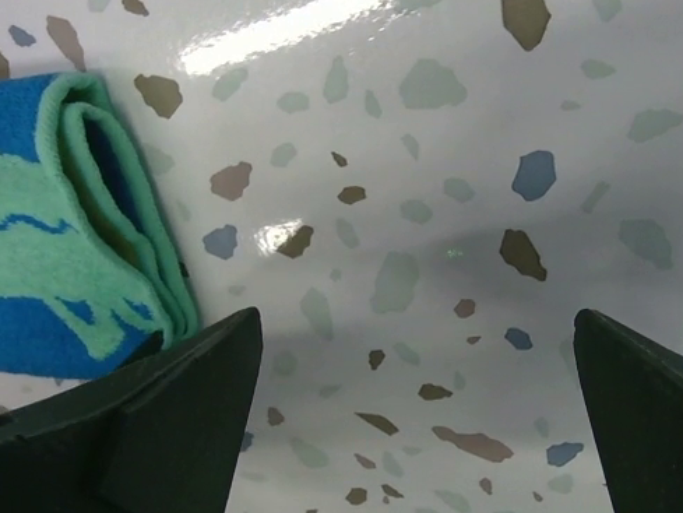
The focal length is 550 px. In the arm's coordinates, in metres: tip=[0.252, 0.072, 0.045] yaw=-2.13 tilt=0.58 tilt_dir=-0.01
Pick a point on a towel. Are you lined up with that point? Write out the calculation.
Towel: at (73, 280)
Going straight down, the gripper lands at: (454, 270)
Offset right in the picture ≈ -0.157 m
Offset up in the picture ≈ -0.020 m
Picture right, in the arm's axes = (cos(yaw), sin(yaw)) = (cos(-2.13), sin(-2.13)) = (-0.531, -0.848)
Picture up, in the arm's axes = (-sin(yaw), cos(yaw)) = (0.848, -0.531)
Move = offset right * picture right + offset up * picture up = -0.157 * (-0.531, -0.848) + (-0.020) * (0.848, -0.531) = (0.066, 0.144) m
New position = tip + move = (0.252, 0.072) + (0.066, 0.144) = (0.318, 0.216) m
Length of the move = sqrt(0.066^2 + 0.144^2) = 0.158 m
Lined up (within 0.02 m)? 0.158 >= 0.02, so no
